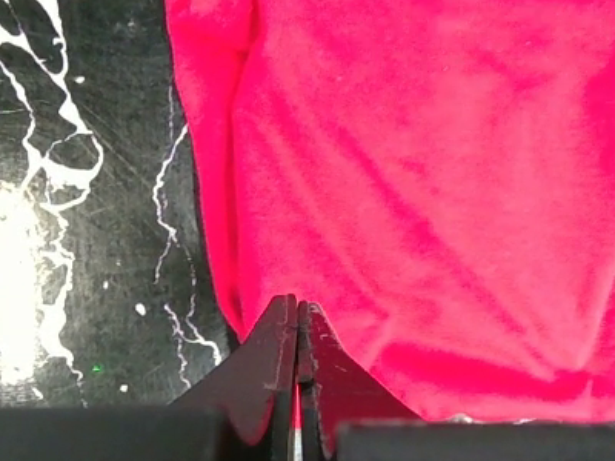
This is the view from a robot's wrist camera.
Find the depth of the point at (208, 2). 199 mm, roughly.
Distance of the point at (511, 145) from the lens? About 227 mm.
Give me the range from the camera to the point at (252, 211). It's roughly 204 mm from the lens.
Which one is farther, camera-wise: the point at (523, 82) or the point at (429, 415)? The point at (523, 82) is further away.
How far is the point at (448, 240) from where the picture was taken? About 227 mm from the camera.
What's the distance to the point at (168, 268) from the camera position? The point at (168, 268) sits about 219 mm away.
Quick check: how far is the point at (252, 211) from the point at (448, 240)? Roughly 76 mm in a straight line.
